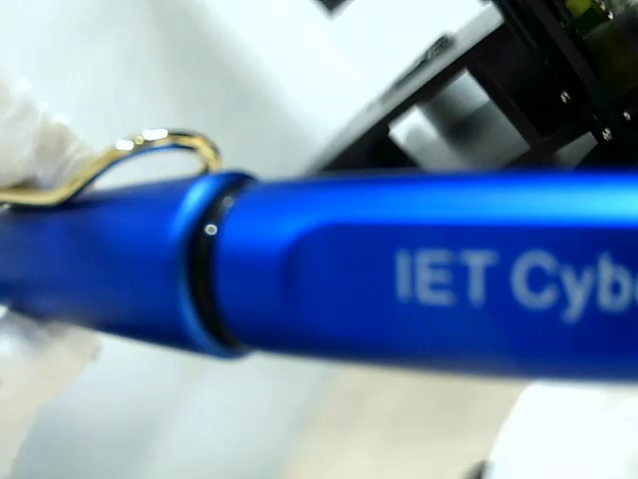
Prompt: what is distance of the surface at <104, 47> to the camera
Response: Somewhere near 39.6 cm.

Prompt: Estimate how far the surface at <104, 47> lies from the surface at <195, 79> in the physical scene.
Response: I'd say 8.2 cm.

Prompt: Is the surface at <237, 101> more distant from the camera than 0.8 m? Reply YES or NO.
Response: NO.

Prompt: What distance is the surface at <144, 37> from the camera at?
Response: Estimated at 40.9 cm.

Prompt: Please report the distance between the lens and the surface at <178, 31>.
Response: I'd estimate 42.1 cm.

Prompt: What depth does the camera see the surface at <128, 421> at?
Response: About 39.7 cm from the camera.

